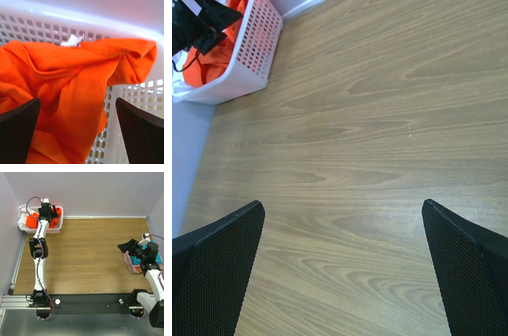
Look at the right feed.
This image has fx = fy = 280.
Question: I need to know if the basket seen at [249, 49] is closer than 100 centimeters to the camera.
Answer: yes

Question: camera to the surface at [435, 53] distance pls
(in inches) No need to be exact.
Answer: 14 inches

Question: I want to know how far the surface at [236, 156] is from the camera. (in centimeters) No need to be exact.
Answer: 66 centimeters

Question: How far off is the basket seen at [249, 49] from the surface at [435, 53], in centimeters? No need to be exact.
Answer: 40 centimeters

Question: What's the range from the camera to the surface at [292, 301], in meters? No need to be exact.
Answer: 0.41 meters

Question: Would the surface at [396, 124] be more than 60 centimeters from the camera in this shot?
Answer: no

